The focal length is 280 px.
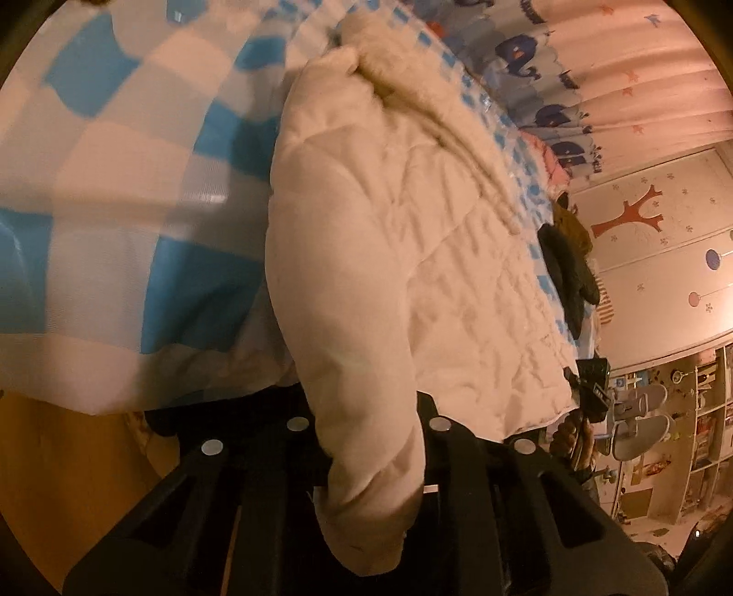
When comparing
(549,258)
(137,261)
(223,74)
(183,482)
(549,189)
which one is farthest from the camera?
(549,189)

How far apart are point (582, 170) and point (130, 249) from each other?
219.4 centimetres

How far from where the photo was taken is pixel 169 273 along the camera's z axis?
10.1 cm

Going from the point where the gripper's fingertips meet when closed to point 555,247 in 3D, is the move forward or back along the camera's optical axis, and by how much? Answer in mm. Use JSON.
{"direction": "forward", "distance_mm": 699}

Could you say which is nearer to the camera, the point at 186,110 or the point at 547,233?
the point at 186,110

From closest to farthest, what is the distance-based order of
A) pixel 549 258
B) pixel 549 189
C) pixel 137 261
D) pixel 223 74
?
pixel 137 261
pixel 223 74
pixel 549 258
pixel 549 189

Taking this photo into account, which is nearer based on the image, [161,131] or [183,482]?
[183,482]

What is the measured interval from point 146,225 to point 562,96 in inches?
64.63

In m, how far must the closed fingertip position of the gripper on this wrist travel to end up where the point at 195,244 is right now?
0.098

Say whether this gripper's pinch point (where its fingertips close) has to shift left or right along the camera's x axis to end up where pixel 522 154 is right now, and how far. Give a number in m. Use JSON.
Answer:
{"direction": "right", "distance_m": 0.629}

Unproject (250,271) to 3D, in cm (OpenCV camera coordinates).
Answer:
(-5.3, -1.4, 12.7)

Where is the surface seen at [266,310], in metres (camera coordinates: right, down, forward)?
(-0.046, 0.005, 0.129)

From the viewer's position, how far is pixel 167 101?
9.7 centimetres

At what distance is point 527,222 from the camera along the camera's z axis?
796 mm

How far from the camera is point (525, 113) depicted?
1029mm

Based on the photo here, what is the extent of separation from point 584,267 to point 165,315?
1155 millimetres

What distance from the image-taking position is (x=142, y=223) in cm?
9.0

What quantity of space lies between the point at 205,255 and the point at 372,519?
0.400 ft

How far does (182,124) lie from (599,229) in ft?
7.485

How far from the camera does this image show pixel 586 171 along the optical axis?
134.4 cm

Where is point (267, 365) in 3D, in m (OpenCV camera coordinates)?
(-0.045, 0.031, 0.126)

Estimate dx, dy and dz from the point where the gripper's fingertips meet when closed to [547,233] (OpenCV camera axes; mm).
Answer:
(670, -279, 730)

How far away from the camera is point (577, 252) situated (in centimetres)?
81.9

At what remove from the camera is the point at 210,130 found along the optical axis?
116 millimetres

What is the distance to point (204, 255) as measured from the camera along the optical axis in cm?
11.2

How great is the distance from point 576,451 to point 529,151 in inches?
46.90

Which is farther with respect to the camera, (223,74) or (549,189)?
(549,189)
